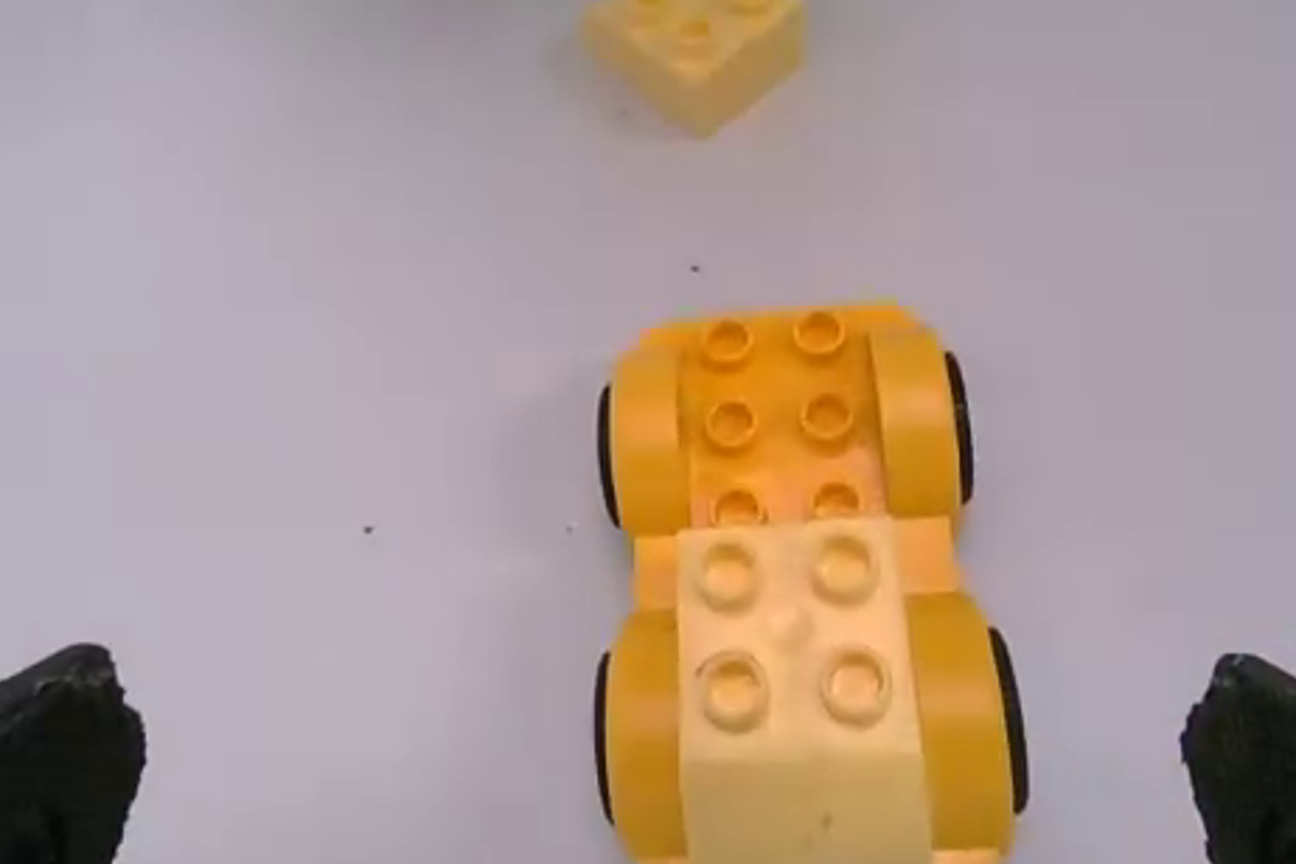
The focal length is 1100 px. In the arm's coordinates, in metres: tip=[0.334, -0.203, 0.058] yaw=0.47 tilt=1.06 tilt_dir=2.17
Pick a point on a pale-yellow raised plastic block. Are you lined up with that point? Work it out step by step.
Pale-yellow raised plastic block: pixel (806, 789)
Going straight down, the gripper lands at: (764, 824)
Offset right in the image: about 0.006 m
Offset up in the image: about 0.004 m
Image right, in the arm's axes = (cos(yaw), sin(yaw)) = (cos(0.47), sin(0.47)) = (0.892, 0.453)
Image up, in the arm's axes = (-sin(yaw), cos(yaw)) = (-0.453, 0.892)
Move = offset right * image right + offset up * image up = 0.006 * (0.892, 0.453) + 0.004 * (-0.453, 0.892) = (0.004, 0.006) m
New position = tip + move = (0.334, -0.203) + (0.004, 0.006) = (0.338, -0.197) m
Length of the move = sqrt(0.004^2 + 0.006^2) = 0.007 m
Lined up (within 0.02 m)? 0.007 < 0.02, so yes
